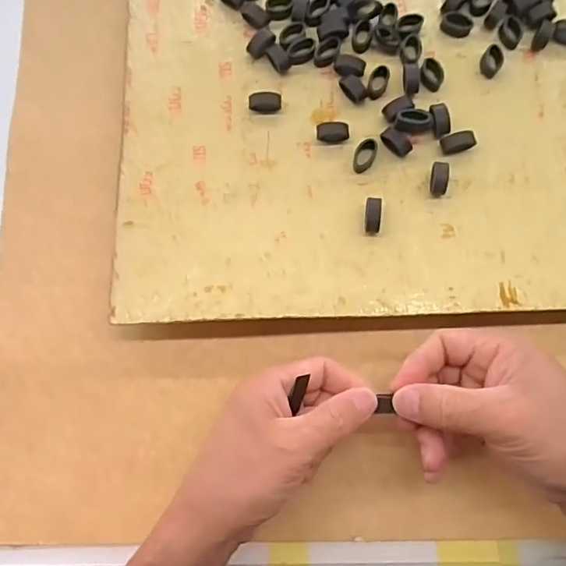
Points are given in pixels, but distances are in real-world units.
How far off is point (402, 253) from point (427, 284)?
2.6cm

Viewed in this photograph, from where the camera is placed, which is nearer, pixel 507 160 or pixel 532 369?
pixel 532 369

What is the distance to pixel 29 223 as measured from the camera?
37.0 cm

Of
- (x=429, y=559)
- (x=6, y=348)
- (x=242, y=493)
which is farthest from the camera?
(x=6, y=348)

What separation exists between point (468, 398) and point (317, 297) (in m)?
0.108

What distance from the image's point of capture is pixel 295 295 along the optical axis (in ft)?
1.079

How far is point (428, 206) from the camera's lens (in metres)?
0.346

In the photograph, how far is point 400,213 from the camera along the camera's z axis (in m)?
0.346

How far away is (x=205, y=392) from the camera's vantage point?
34.3 centimetres

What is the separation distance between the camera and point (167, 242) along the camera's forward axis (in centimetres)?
34.5

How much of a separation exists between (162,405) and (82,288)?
0.100m

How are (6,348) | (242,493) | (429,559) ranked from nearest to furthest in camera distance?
(242,493) → (429,559) → (6,348)

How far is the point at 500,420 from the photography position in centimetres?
26.0

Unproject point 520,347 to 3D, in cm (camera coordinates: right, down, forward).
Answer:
(12.7, 3.4, 28.0)

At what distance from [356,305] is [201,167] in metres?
0.142

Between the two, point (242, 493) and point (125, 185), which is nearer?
point (242, 493)

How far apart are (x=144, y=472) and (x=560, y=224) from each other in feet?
1.027

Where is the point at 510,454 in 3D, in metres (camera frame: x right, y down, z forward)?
(0.114, 0.086, 0.262)

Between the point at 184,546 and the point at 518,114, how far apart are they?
0.340 meters

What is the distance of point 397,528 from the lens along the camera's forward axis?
1.049ft

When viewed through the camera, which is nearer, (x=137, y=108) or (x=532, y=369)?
(x=532, y=369)

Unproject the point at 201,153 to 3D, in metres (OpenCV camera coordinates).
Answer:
(-0.056, -0.089, 0.363)

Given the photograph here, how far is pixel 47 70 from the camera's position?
0.397 metres
